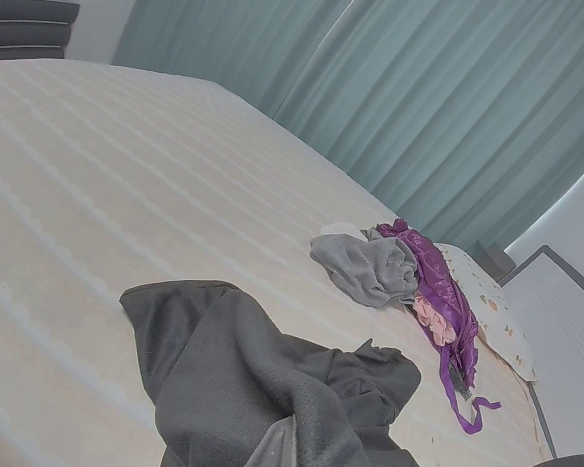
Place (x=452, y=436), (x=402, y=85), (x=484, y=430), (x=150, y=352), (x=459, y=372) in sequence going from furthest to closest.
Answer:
(x=402, y=85) → (x=459, y=372) → (x=484, y=430) → (x=452, y=436) → (x=150, y=352)

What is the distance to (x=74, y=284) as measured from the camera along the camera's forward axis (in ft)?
0.732

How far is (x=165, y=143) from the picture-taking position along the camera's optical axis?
0.550 m

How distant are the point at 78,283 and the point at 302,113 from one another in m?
1.646

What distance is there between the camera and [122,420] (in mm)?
158

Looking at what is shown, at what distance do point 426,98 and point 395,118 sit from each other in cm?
21.2

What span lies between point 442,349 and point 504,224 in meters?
1.419

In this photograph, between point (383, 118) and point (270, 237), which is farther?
point (383, 118)

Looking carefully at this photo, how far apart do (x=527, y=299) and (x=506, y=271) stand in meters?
0.296

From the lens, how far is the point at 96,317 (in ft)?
0.699

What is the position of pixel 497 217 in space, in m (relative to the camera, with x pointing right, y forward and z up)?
(1.292, 1.446, 0.152)

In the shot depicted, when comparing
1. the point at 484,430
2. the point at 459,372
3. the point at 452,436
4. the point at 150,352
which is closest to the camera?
the point at 150,352

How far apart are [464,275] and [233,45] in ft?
6.249

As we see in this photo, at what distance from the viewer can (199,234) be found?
385 mm

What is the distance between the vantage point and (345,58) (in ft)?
4.774

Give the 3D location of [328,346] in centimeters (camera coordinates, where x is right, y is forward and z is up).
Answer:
(5.1, 34.6, -15.5)

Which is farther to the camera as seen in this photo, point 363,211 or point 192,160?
point 363,211

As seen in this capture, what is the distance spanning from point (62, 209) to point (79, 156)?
0.143 meters

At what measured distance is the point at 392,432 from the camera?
0.276 metres

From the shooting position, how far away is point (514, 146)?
1276 millimetres

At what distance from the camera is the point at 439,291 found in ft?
1.795

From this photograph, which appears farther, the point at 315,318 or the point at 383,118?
the point at 383,118

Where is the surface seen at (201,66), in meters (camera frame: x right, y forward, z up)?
(-0.632, 1.746, 1.198)
